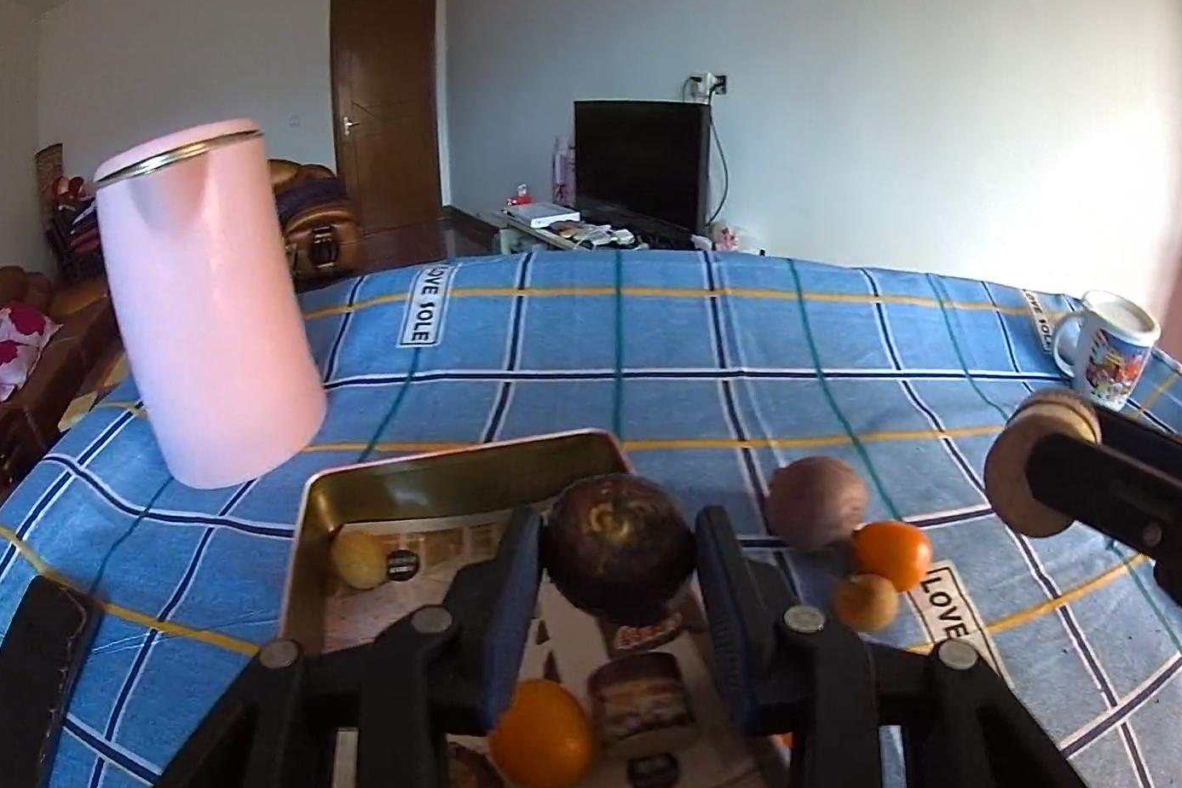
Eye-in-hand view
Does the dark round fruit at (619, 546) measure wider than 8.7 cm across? No.
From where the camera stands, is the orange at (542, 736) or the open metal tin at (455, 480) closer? The orange.
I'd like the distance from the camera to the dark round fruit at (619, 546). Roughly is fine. 11 cm.
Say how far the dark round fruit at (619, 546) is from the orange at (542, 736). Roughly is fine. 8 cm.
